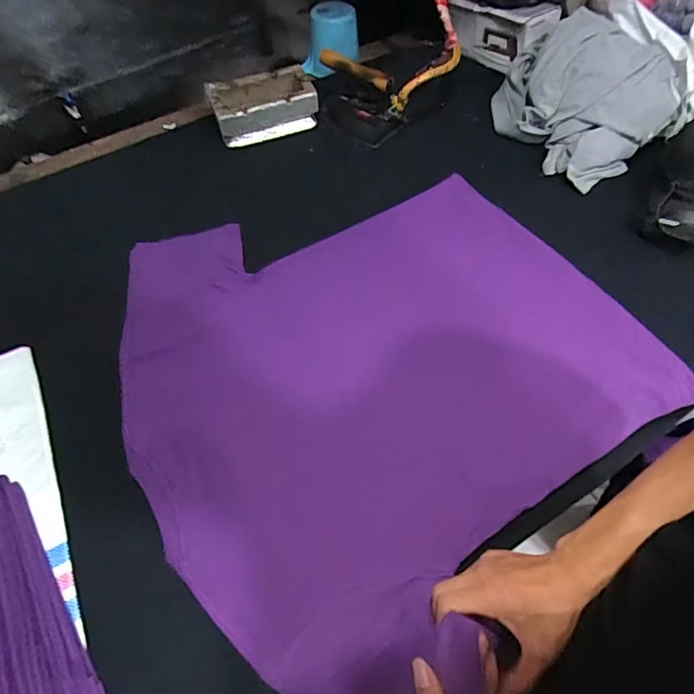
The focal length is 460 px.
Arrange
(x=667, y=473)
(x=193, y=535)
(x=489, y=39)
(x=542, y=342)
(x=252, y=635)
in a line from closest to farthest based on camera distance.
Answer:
(x=667, y=473) < (x=252, y=635) < (x=193, y=535) < (x=542, y=342) < (x=489, y=39)

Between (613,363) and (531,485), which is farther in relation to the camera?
(613,363)

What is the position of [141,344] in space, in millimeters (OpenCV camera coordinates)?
(-307, -4, 682)

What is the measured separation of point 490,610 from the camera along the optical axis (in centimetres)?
42.4

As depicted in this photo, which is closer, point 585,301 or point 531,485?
point 531,485

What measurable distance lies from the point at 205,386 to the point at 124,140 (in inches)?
28.89

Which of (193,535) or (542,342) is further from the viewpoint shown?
(542,342)

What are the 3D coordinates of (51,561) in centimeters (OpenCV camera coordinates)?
(-36.0, 26.2, 55.6)

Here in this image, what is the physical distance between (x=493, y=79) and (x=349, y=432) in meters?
0.872

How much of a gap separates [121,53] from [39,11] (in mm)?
181

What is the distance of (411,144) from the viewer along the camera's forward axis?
3.091ft

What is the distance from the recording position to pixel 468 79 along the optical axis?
1016 mm

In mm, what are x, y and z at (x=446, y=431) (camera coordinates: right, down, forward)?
(143, 122, 656)

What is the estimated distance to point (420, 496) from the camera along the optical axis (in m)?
0.600

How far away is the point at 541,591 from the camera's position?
0.420 metres

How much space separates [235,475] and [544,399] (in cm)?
45.9

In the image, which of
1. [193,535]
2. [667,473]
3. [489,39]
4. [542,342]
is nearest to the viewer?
[667,473]

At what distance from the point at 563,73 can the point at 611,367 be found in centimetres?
59.0

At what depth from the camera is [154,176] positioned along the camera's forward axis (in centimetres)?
99.9

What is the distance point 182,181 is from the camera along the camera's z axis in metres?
1.015

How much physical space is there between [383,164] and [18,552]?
892mm

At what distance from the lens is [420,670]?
0.384 m

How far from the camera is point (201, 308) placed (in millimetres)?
706
